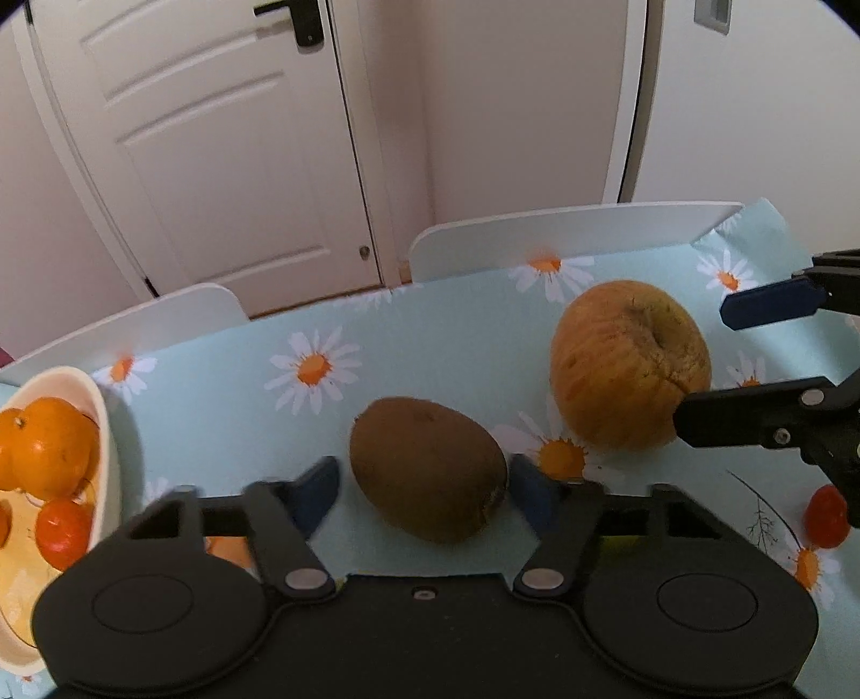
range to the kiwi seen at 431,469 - 12.9 centimetres
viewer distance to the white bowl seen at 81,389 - 17.3 centimetres
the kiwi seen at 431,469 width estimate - 5.9 centimetres
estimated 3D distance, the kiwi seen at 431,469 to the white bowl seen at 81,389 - 21.2 centimetres
